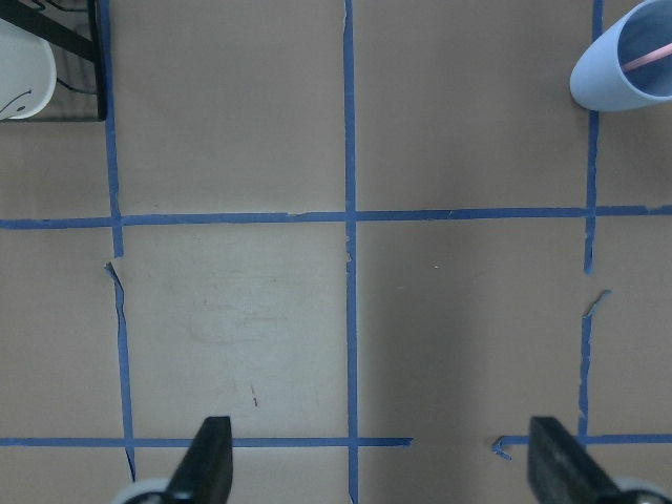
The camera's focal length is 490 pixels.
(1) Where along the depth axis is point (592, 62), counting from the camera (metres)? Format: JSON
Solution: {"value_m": 0.419}
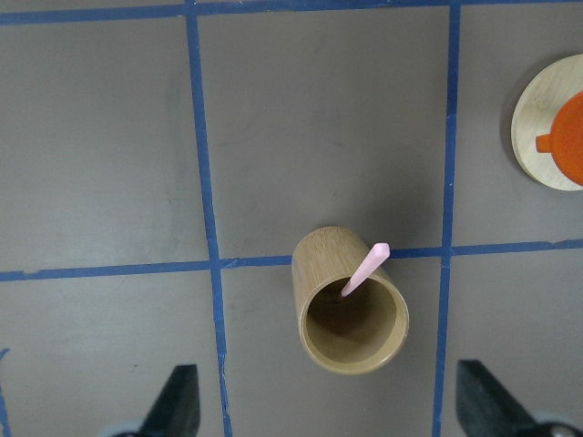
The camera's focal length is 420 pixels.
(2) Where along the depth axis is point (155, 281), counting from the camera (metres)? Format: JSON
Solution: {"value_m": 0.431}
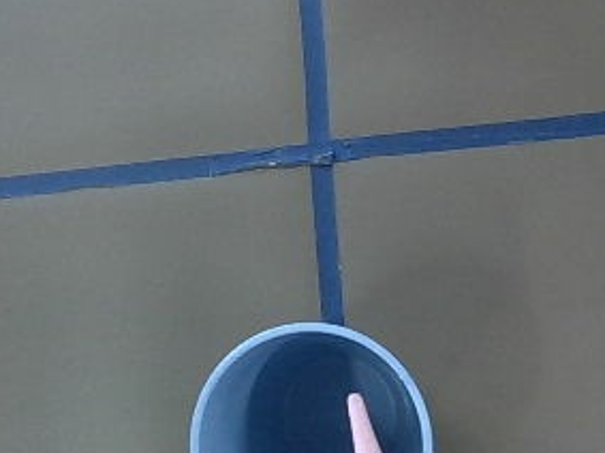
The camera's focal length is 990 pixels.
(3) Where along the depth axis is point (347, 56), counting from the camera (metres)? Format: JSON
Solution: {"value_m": 0.440}
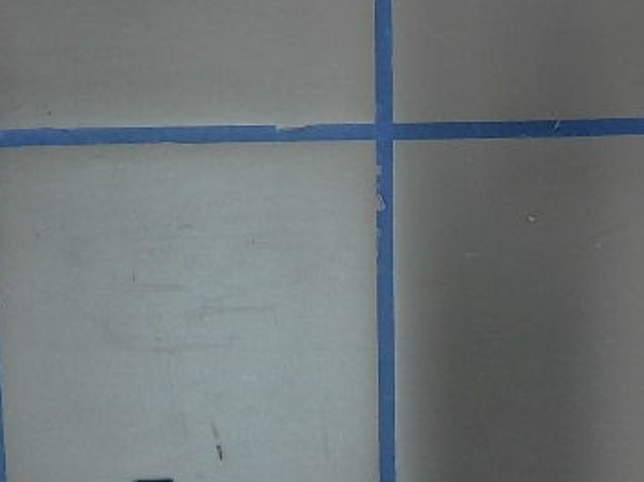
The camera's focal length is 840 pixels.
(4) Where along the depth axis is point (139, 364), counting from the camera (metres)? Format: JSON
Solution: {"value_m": 0.525}
